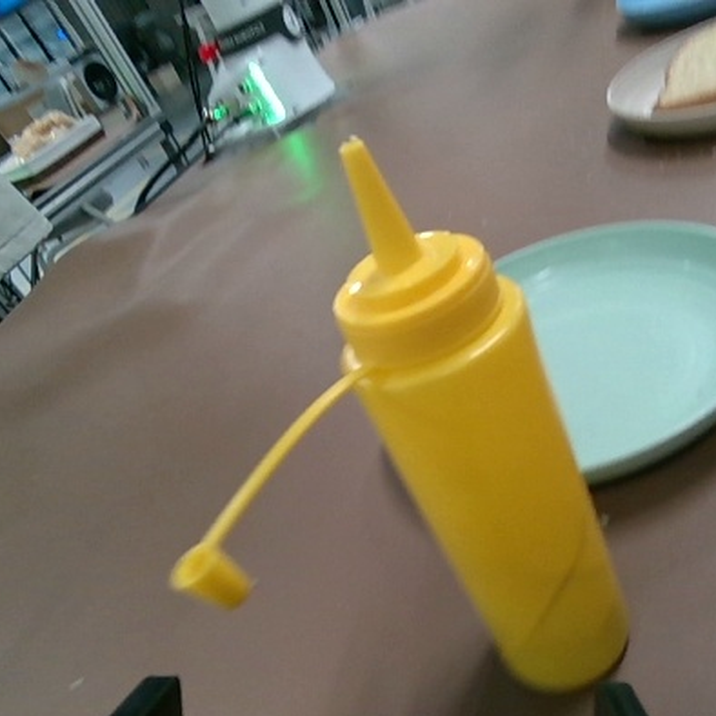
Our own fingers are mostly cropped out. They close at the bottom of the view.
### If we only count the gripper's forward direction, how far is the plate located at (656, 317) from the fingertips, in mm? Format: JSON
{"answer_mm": 209}

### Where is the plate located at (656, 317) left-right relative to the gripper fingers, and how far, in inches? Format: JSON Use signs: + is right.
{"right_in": 5}

